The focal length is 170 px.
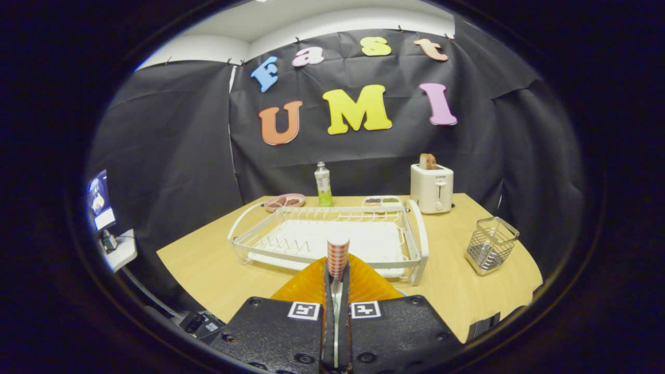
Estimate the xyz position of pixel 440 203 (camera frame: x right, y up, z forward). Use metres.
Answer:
(0.353, -0.048, 0.492)

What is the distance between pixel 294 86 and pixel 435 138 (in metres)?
0.903

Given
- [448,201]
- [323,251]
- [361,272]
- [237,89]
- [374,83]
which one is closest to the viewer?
[361,272]

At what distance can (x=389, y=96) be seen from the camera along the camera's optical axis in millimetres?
737

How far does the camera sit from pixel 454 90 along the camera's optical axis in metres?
0.603

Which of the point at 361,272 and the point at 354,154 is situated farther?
the point at 354,154

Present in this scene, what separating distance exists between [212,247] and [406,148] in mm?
982

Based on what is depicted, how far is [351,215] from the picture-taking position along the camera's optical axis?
0.595 m

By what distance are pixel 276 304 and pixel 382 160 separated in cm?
86.2

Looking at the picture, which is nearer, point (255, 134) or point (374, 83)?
point (374, 83)

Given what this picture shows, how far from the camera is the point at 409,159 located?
2.649 feet

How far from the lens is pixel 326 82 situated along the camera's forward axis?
77.9 centimetres

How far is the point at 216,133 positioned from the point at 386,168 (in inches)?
43.95

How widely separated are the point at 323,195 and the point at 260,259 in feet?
1.397

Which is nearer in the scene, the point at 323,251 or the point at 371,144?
the point at 323,251

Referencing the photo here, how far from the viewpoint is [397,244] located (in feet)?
1.218

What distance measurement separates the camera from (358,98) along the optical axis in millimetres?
778

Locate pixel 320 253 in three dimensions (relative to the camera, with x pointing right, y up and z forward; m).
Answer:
(-0.039, -0.168, 0.372)

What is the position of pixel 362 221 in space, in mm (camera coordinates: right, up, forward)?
(83, -113, 547)

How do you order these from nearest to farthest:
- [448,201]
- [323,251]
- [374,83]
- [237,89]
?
[323,251]
[448,201]
[374,83]
[237,89]

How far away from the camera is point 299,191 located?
38.88 inches

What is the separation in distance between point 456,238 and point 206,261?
0.685 meters

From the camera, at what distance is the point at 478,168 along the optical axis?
0.703 m
